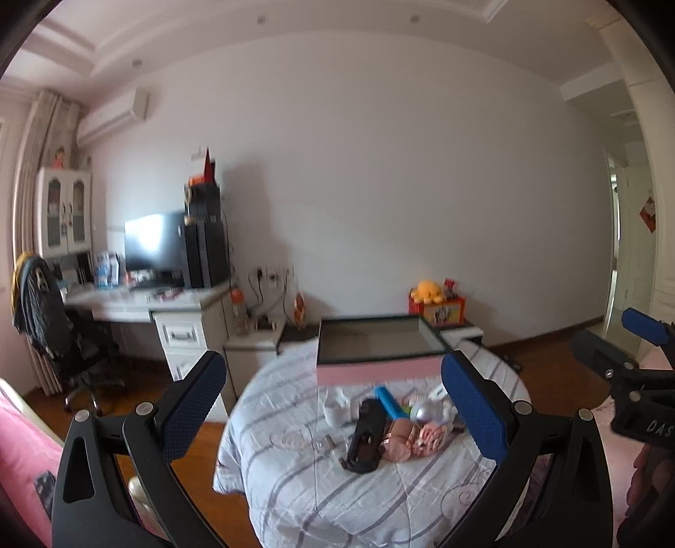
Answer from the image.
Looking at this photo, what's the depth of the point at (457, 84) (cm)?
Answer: Close to 137.8 centimeters.
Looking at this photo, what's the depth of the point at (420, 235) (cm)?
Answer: Close to 157.5 centimeters.
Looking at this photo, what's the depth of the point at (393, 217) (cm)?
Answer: Close to 155.3 centimeters.
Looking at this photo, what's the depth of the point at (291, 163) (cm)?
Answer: Close to 148.5 centimeters.
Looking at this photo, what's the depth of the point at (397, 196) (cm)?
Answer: Close to 153.1 centimeters.
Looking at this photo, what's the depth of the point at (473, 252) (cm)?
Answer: Close to 159.9 centimeters.
